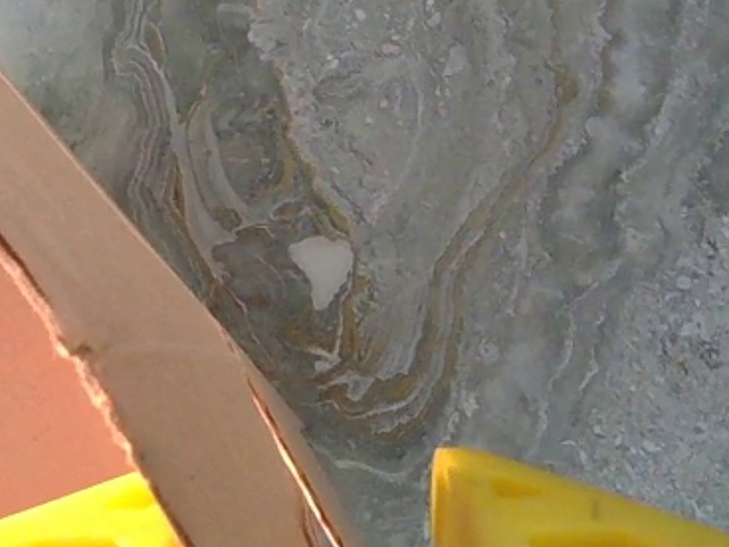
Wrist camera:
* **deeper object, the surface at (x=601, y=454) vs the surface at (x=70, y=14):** the surface at (x=70, y=14)
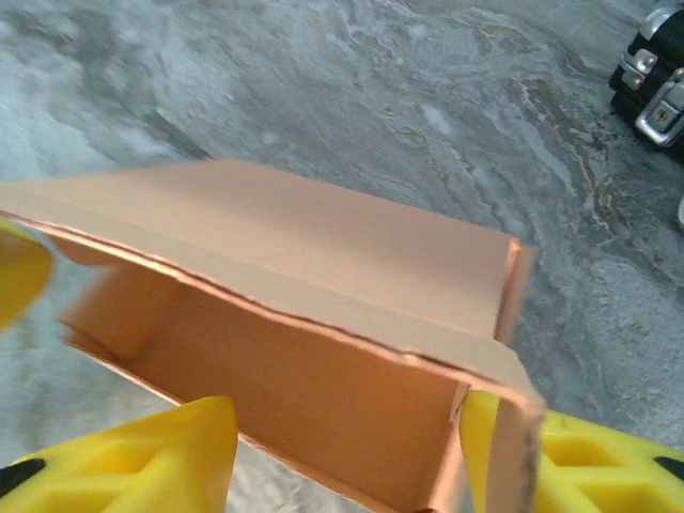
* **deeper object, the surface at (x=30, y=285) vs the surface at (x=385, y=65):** the surface at (x=385, y=65)
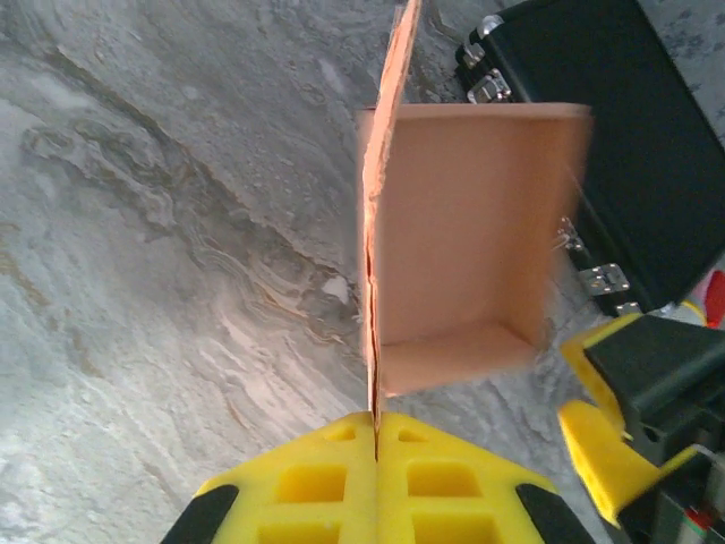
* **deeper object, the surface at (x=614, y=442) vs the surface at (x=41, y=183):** the surface at (x=41, y=183)
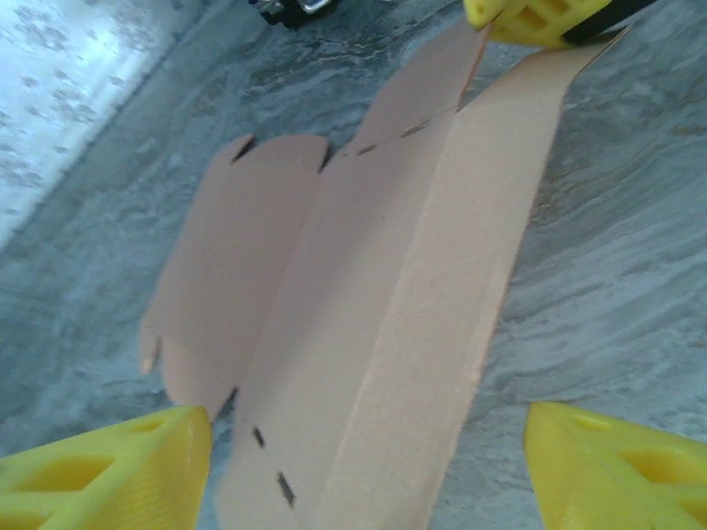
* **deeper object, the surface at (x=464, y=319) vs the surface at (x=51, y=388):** the surface at (x=51, y=388)
